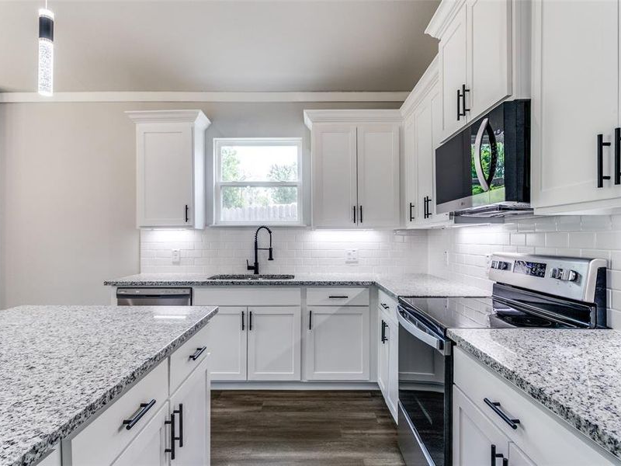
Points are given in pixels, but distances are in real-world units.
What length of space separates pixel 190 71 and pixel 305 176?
4.59 feet

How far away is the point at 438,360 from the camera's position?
1425 millimetres

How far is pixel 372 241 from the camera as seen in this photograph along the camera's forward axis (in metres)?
3.42

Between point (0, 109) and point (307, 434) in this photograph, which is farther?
point (0, 109)

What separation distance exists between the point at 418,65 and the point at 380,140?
71 centimetres

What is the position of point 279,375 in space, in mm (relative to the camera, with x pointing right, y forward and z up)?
(-258, 2857, -1182)

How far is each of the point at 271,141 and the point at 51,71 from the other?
7.05 feet

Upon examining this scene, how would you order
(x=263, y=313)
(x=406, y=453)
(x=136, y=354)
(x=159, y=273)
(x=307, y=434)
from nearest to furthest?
(x=136, y=354)
(x=406, y=453)
(x=307, y=434)
(x=263, y=313)
(x=159, y=273)

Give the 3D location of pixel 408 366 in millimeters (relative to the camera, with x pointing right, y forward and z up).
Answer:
(526, 1819, -716)

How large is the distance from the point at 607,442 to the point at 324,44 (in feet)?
9.47

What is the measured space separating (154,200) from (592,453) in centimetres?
327

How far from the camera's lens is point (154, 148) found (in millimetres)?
3159

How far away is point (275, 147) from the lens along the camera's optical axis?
140 inches

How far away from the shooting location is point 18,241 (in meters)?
3.58

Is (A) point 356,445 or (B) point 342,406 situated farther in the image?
(B) point 342,406

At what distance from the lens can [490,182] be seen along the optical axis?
141 centimetres

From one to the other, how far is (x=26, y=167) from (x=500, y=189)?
14.1 feet

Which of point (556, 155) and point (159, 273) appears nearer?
point (556, 155)

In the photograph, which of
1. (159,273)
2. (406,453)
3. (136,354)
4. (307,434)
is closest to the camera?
(136,354)

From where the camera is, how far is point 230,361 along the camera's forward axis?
9.37ft

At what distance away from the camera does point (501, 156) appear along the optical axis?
4.44ft

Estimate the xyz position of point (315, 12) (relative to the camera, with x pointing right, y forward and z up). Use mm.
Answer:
(38, 2434, 1559)

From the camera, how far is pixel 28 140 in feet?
11.7
